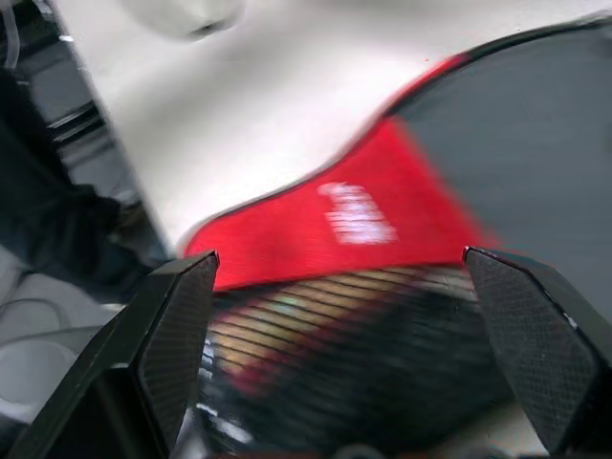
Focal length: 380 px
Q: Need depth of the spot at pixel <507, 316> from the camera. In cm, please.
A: 8.5 cm
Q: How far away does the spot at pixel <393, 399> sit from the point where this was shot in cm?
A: 13.5 cm
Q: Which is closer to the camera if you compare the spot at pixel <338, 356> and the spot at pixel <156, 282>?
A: the spot at pixel <156, 282>
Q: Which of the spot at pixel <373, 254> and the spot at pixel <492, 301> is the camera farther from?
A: the spot at pixel <373, 254>
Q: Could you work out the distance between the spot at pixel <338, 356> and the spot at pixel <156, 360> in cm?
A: 9.2 cm
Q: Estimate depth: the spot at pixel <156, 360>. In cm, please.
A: 6.5 cm
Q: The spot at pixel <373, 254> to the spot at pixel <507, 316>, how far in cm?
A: 8.0 cm
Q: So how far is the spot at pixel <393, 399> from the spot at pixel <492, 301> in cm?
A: 6.3 cm
